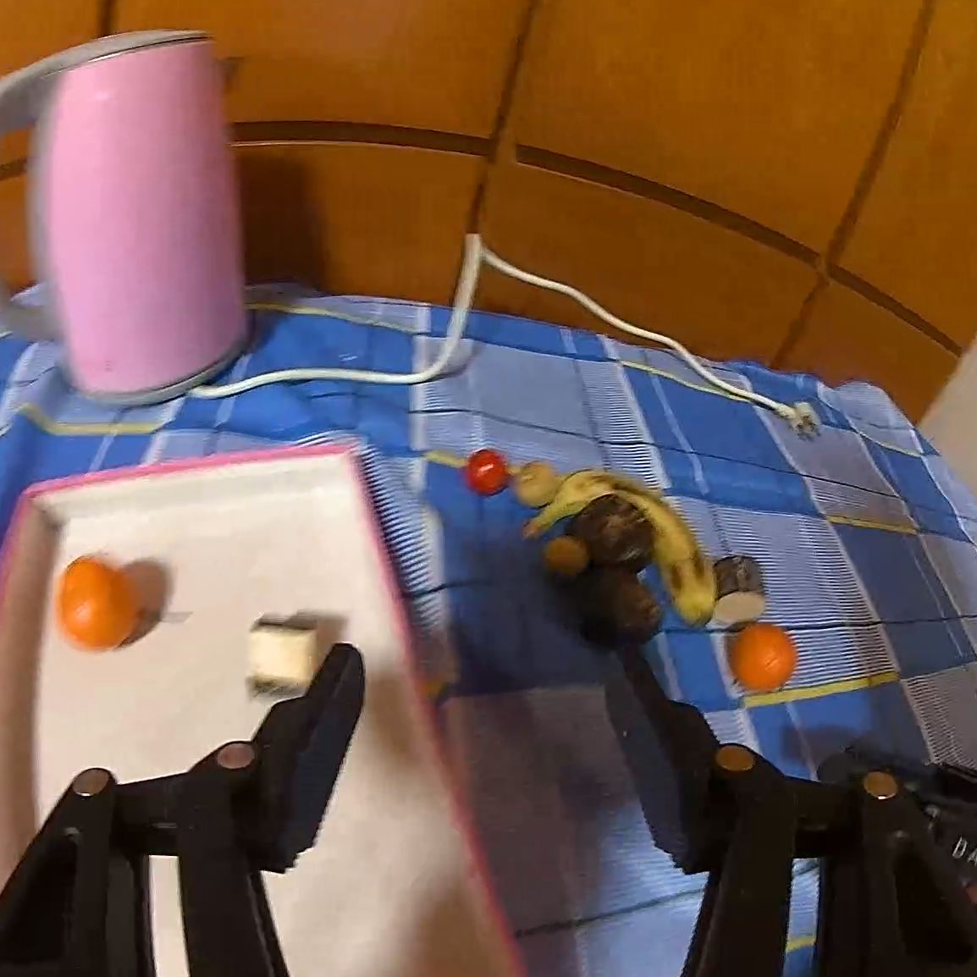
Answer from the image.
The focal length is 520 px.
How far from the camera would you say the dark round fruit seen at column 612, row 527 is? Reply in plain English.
It's roughly 0.278 m from the lens.
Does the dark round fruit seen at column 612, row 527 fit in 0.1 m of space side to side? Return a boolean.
True
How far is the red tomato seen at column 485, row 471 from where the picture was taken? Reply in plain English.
0.292 m from the camera.
